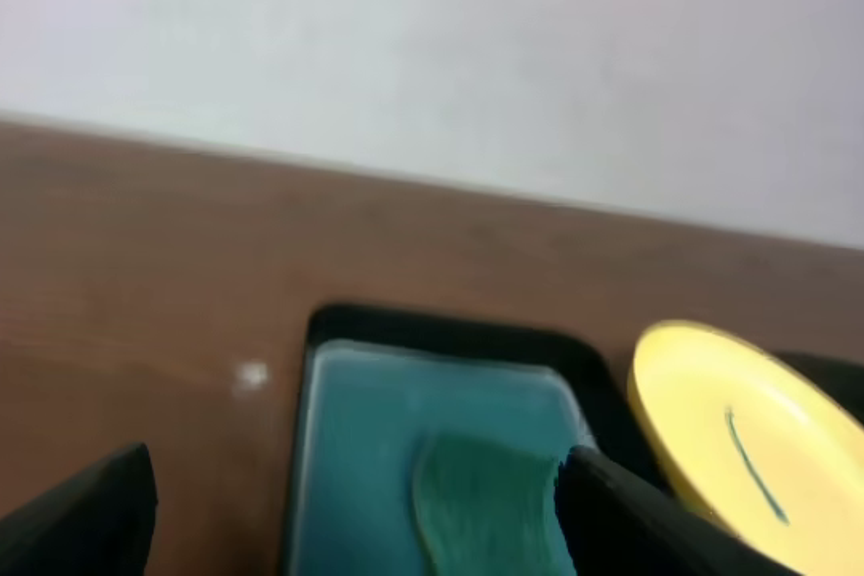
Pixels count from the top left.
1. Estimate the distance from the camera to the yellow plate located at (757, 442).
A. 64.3 centimetres
B. 31.7 centimetres
B.
2. Is the yellow plate sitting left or right of the fingertips?
A. left
B. right
B.
